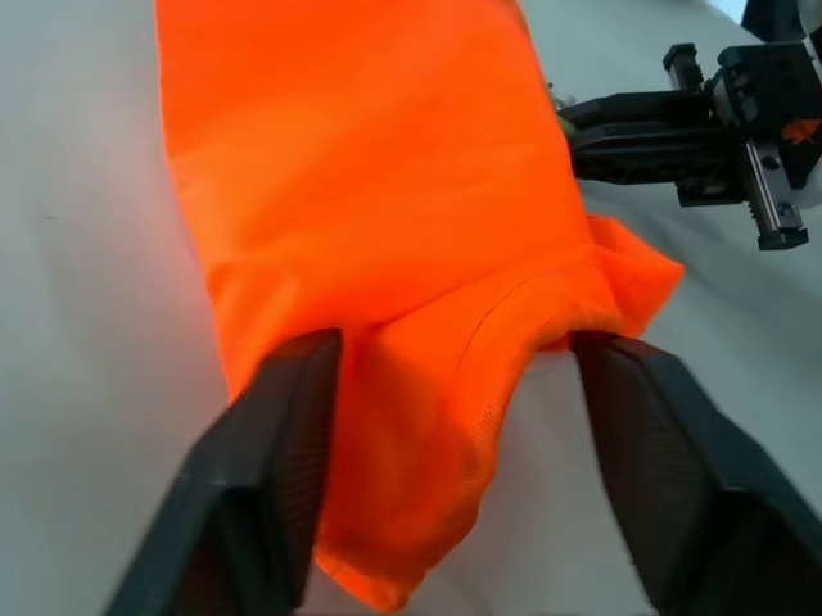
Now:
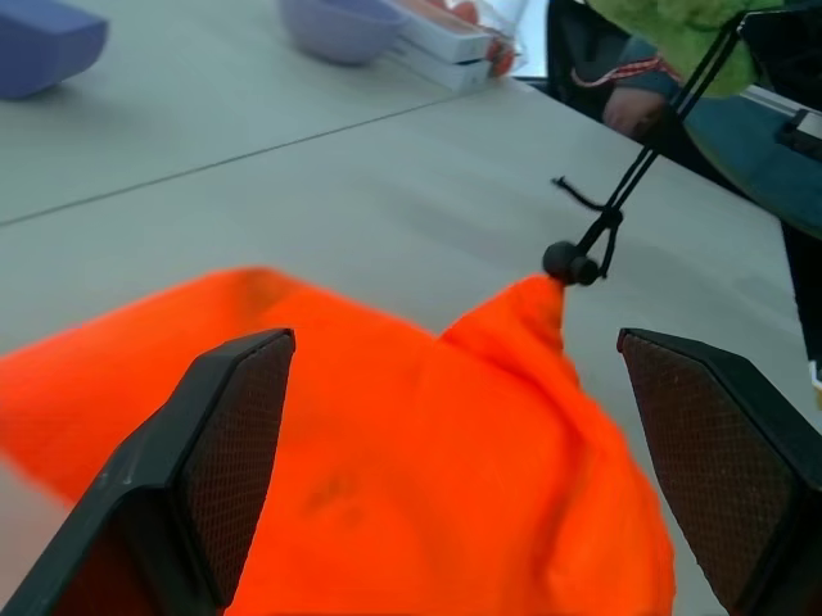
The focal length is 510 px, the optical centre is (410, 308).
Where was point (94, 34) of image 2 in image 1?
out of view
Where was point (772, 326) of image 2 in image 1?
out of view
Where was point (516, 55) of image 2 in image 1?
out of view
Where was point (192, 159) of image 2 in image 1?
out of view
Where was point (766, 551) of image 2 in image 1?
on the gripper
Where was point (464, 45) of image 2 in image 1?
out of view
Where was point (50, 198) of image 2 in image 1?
out of view
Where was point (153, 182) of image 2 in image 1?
out of view
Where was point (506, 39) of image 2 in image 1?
out of view
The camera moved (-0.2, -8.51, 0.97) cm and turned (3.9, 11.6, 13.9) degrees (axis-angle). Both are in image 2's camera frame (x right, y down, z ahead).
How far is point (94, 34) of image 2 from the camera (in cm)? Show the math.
In image 1: out of view, so can't triangulate
Depth by eye ≈ 28.5 cm
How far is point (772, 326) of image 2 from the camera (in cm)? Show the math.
In image 1: out of view, so can't triangulate
Depth by eye ≈ 39.8 cm
